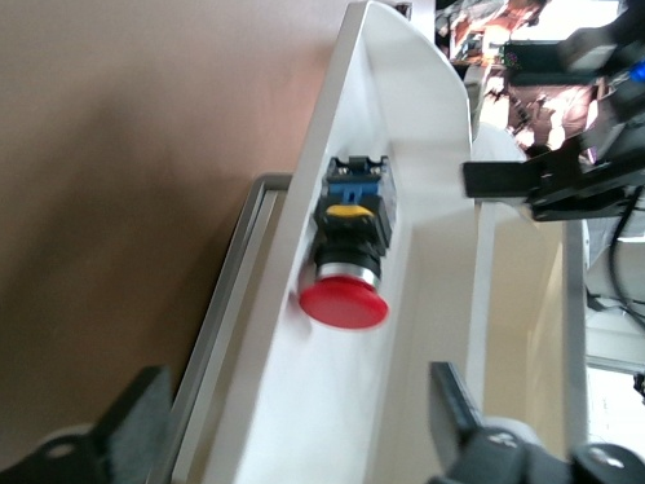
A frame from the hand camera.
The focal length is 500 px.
A grasp on the red-capped button near (345, 302) requires a jaw opening of about 4 centimeters.
Measured from the camera, the red-capped button near (345, 302) is 21 centimeters away.
